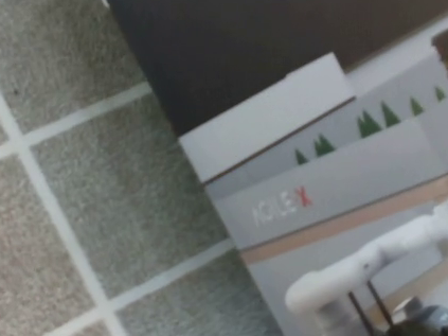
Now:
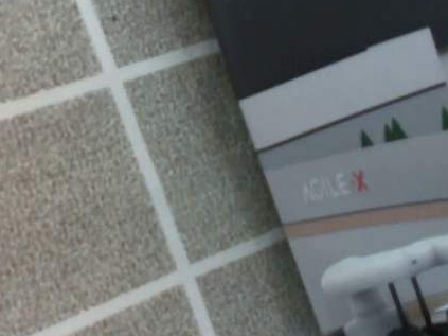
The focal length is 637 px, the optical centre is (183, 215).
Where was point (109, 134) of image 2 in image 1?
[20, 193]
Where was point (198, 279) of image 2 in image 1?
[117, 313]
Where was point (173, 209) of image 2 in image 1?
[86, 252]
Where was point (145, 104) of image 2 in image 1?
[52, 163]
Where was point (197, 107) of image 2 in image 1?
[100, 159]
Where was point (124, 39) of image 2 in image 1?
[27, 109]
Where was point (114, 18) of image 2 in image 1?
[16, 92]
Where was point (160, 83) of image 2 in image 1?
[64, 143]
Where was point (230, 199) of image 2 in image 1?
[140, 237]
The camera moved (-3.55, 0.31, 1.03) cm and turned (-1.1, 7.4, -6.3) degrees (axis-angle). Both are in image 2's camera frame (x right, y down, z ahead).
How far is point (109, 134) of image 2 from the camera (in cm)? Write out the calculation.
Same point in image 1: (20, 193)
Lens distortion: small
With the camera's turn undone = (20, 193) rotated by (1.1, -7.4, 6.3) degrees = (-67, 156)
Shift in x = -67 − 109 = -176 px
Pixels from centre = -67 − 183 = -250 px
Depth = (focal length × move right − pixels from centre × move ahead) ÷ shift = (637 × (-3.55) − (-250) × 1.03) ÷ (-176) = (-2261.35 − (-257.5)) ÷ (-176) = -2003.85 ÷ (-176) = 11.4 cm
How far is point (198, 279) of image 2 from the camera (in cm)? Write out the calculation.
Same point in image 1: (117, 313)
Lens distortion: small
With the camera's turn undone = (117, 313) rotated by (1.1, -7.4, 6.3) degrees = (23, 290)
Shift in x = 23 − 198 = -175 px
Pixels from centre = 23 − 183 = -160 px
Depth = (focal length × move right − pixels from centre × move ahead) ÷ shift = (637 × (-3.55) − (-160) × 1.03) ÷ (-175) = (-2261.35 − (-164.8)) ÷ (-175) = -2096.55 ÷ (-175) = 12.0 cm
